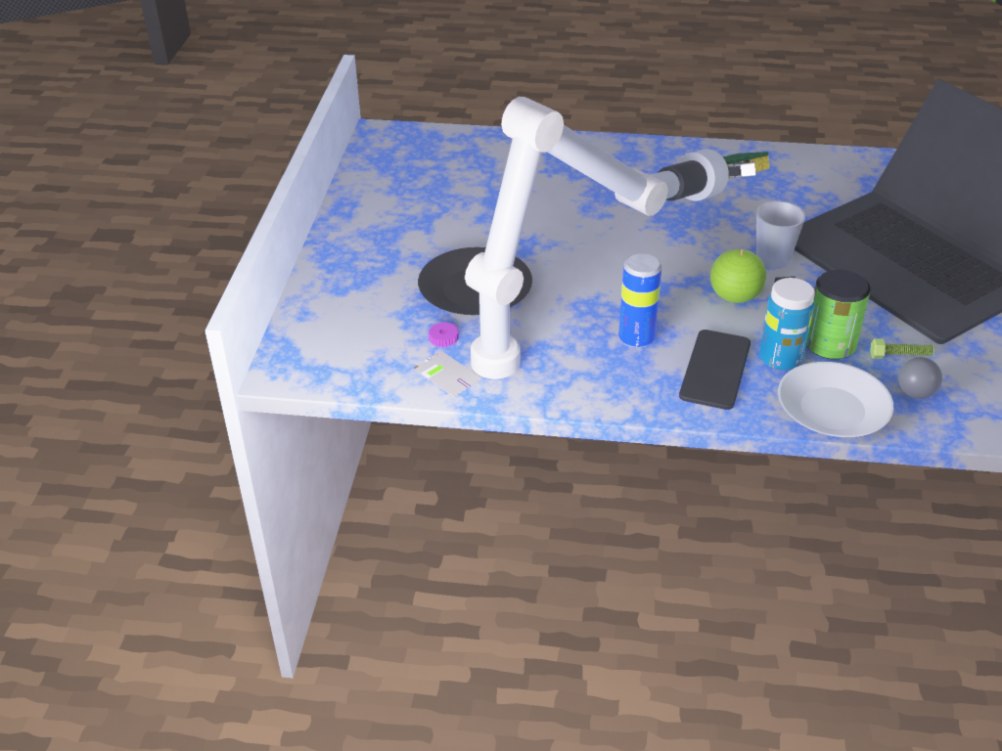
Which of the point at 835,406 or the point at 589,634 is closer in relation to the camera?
the point at 835,406

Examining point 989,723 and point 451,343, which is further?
point 989,723

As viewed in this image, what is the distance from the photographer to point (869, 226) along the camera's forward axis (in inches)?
75.51

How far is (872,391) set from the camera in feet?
5.287

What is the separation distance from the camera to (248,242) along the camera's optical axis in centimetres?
306.8

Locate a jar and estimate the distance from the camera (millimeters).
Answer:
(787, 324), 1608 millimeters

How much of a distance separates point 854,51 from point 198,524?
2.699m

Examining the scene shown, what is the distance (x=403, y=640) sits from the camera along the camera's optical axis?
2.116 metres

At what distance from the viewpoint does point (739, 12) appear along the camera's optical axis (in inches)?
161.57

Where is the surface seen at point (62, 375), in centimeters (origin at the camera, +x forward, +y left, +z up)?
(267.1, 99.1, -0.1)

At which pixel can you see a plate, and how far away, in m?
(836, 399), 1.615 m

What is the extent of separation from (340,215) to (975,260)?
1.020 meters

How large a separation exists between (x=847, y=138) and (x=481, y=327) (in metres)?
2.184

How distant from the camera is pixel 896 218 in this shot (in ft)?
6.341

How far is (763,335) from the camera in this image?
5.432 feet

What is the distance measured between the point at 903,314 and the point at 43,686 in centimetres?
155.2

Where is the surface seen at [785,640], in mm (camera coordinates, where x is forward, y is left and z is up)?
(2107, -507, -473)

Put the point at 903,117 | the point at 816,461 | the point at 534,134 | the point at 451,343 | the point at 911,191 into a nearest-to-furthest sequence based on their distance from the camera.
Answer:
1. the point at 534,134
2. the point at 451,343
3. the point at 911,191
4. the point at 816,461
5. the point at 903,117

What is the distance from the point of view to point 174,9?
3.845m
